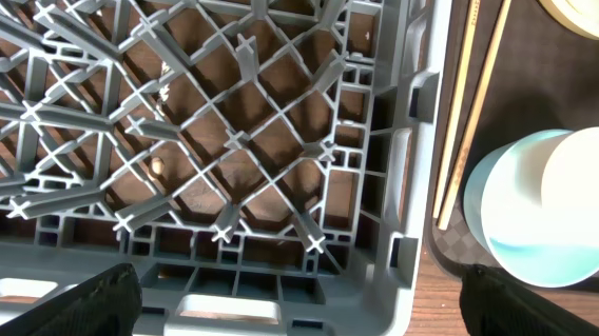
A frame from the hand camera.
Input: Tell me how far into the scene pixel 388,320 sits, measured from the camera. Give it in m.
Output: approx. 0.199 metres
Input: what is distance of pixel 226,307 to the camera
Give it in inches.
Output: approx. 8.6 inches
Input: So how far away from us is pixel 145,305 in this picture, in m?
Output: approx. 0.200 metres
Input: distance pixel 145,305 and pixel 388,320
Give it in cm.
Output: approx. 14.2 centimetres
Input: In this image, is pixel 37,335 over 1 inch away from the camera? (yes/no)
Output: yes
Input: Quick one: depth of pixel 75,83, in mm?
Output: approx. 261 millimetres
